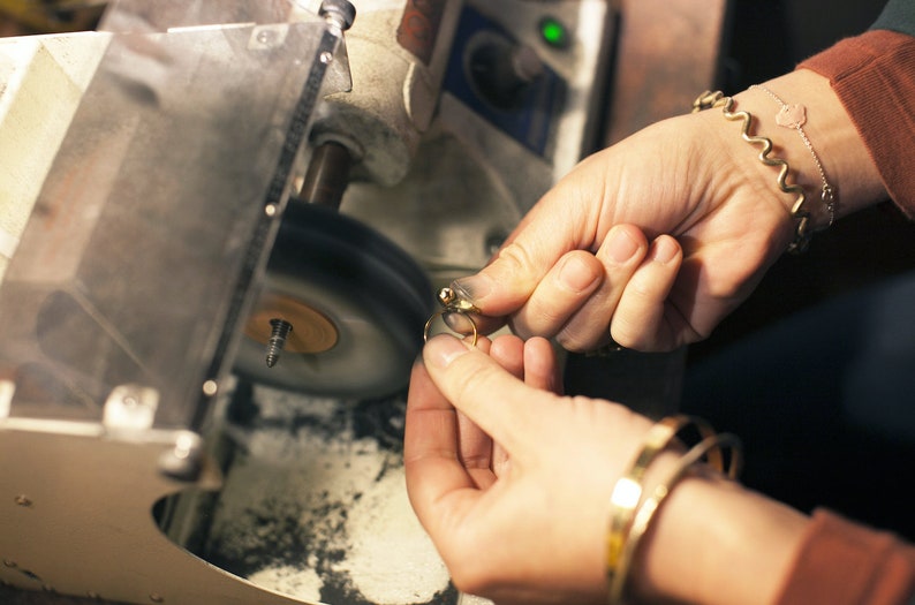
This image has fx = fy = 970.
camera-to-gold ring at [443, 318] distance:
0.39 m.
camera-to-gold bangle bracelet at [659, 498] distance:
0.27 m.
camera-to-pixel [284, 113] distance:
0.30 m.
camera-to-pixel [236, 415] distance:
0.45 m.
